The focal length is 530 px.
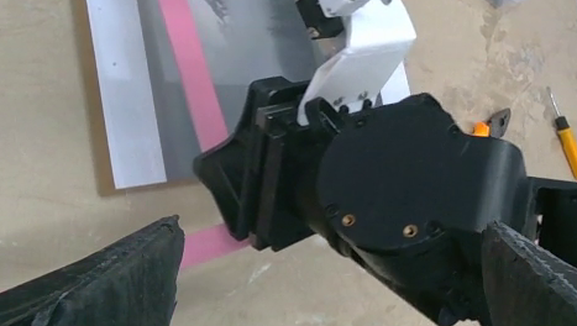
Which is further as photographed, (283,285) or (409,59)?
(409,59)

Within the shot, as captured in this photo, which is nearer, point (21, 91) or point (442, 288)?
point (442, 288)

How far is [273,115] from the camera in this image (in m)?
0.27

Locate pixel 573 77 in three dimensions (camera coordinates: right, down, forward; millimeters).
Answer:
(402, -121, 697)

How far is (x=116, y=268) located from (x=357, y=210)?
94 millimetres

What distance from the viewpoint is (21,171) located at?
1.270 feet

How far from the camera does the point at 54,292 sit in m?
0.10

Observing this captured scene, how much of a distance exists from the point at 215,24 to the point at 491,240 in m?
0.38

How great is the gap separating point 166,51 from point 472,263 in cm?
32.4

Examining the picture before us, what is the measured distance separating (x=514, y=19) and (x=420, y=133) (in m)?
0.56

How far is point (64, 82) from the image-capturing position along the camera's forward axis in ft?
1.33

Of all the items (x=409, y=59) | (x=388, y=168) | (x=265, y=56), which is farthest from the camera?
(x=409, y=59)

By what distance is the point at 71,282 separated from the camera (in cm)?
10.1

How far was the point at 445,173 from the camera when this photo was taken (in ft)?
0.57

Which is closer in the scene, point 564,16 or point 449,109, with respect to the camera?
point 449,109

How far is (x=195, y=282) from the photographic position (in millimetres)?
427

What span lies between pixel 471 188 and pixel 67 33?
13.57 inches

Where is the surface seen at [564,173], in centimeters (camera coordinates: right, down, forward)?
(36.0, 1.4, 65.3)

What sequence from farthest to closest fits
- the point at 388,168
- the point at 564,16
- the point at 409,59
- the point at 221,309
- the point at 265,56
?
the point at 564,16 > the point at 409,59 > the point at 265,56 > the point at 221,309 > the point at 388,168

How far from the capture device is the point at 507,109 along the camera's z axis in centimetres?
60.7

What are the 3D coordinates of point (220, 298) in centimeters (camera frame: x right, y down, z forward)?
(-5.2, 10.6, 43.4)

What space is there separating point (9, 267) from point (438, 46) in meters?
0.46

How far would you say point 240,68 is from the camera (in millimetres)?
467
